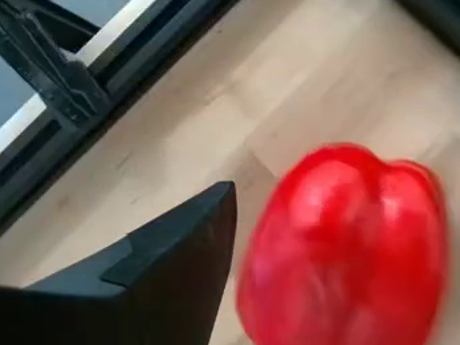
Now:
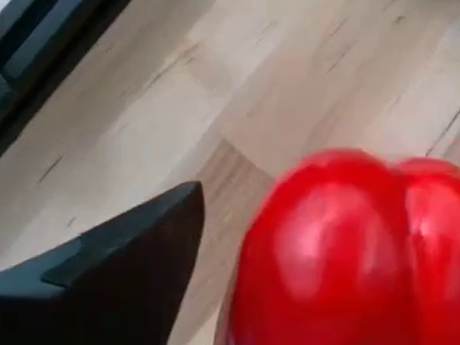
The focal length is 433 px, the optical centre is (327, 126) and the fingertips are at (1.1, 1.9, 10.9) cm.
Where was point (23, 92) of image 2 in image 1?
[114, 104]
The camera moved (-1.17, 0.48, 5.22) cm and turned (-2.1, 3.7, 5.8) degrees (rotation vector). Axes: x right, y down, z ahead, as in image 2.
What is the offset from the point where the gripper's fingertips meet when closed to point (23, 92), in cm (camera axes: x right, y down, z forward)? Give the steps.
In image 1: (114, 104)
Lens distortion: small
Without the rotation = (114, 104) rotated by (2.1, -3.7, -5.8) degrees = (76, 111)
Shift in x = 76 - 23 = 53 px
Pixels from centre = 76 - 327 = -251 px
Depth = (focal length * move right - pixels from centre * move ahead) / shift = (433 * (-1.17) - (-251) * 5.22) / 53 = (-506.61 - (-1310.22)) / 53 = 803.61 / 53 = 15.2 cm
Right of the camera = (x - centre x) * depth / focal length = (23 - 327) * 15.2 / 433 = -10.7 cm
Down from the camera = (y - centre y) * depth / focal length = (92 - 126) * 15.2 / 433 = -1.2 cm
From the fingertips = (right, down, depth) - fingertips = (-10.7, -1.2, 15.2) - (1.1, 1.9, 10.9) = (-11.8, -3.1, 4.3) cm
Between the fingers? no
